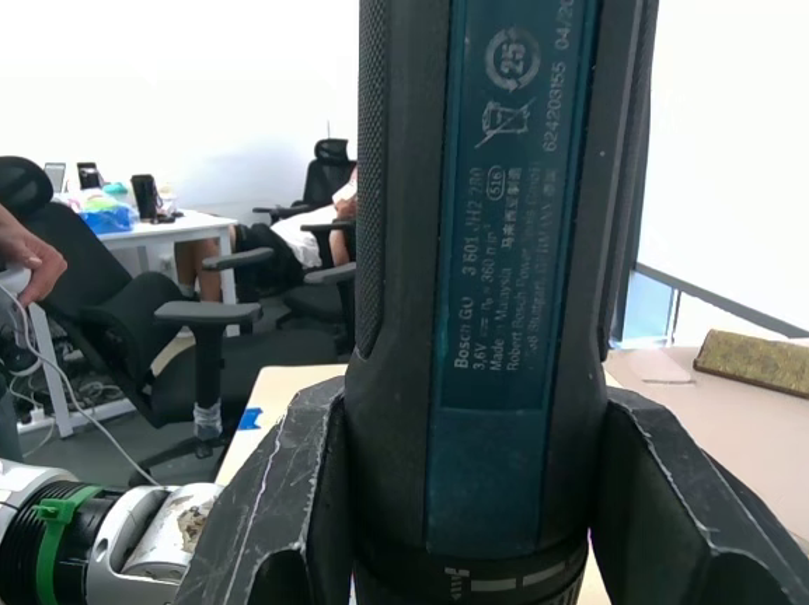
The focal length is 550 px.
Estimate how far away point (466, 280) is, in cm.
6.3
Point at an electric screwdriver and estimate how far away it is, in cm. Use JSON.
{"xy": [492, 115], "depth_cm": 5.9}
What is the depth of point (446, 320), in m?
0.07
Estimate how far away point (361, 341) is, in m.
0.07
